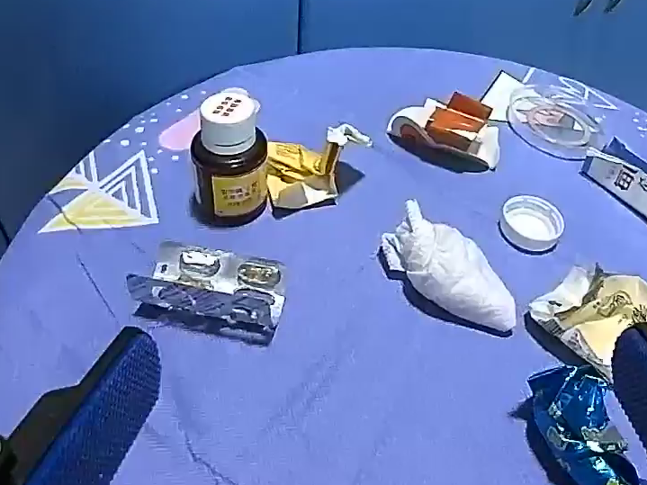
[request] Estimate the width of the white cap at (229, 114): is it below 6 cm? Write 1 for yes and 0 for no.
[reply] 1
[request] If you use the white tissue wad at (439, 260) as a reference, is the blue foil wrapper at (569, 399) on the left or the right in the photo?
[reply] right
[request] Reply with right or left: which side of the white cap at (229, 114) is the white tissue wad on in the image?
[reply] right
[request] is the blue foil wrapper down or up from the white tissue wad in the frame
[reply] down
